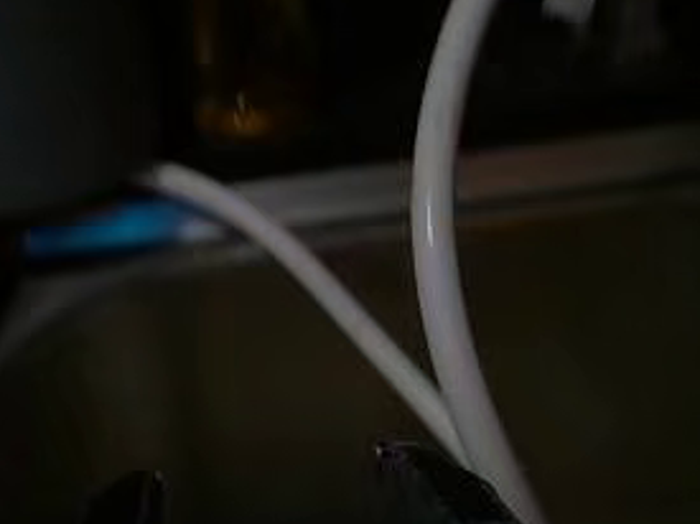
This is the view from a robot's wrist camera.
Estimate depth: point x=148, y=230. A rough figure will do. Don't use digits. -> forty centimetres
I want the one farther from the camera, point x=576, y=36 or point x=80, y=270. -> point x=576, y=36
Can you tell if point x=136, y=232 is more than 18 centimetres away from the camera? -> yes
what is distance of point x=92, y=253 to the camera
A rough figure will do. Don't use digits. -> forty centimetres
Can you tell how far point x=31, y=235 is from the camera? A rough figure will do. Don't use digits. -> thirty-nine centimetres
